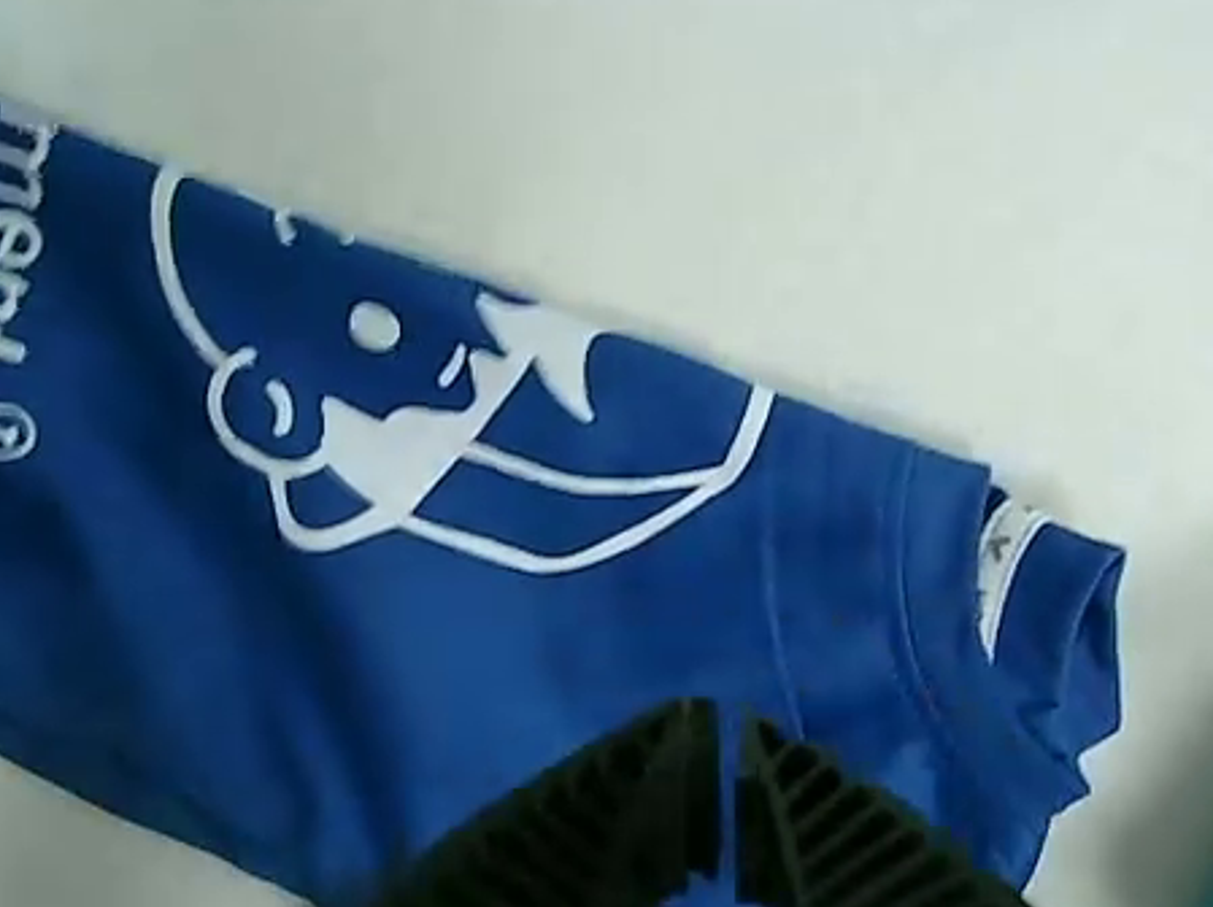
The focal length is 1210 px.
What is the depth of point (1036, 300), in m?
0.275
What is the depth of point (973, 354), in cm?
27.4
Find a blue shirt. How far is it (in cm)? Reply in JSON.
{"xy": [298, 533], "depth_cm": 25.6}
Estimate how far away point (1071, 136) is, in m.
0.275
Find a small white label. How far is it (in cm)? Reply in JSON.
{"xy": [1011, 527], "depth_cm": 27.0}
